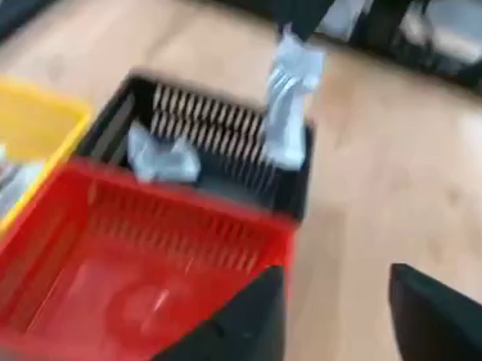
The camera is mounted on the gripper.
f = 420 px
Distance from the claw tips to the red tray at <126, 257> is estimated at 21.6 cm.
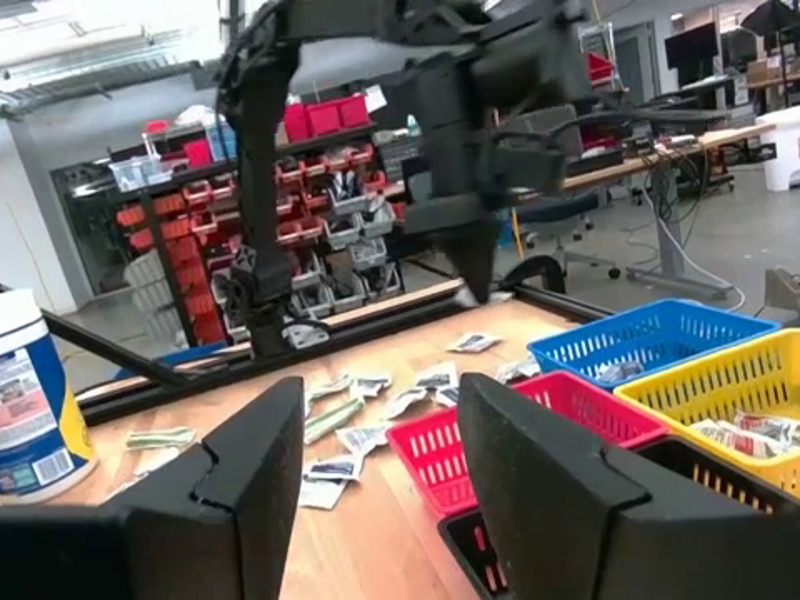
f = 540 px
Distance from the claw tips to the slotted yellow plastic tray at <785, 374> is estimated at 43.1 cm.
